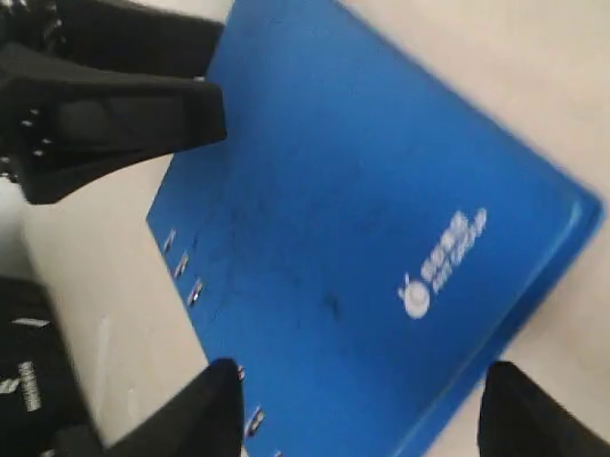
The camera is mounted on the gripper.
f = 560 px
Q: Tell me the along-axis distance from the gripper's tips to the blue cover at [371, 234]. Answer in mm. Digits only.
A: 58
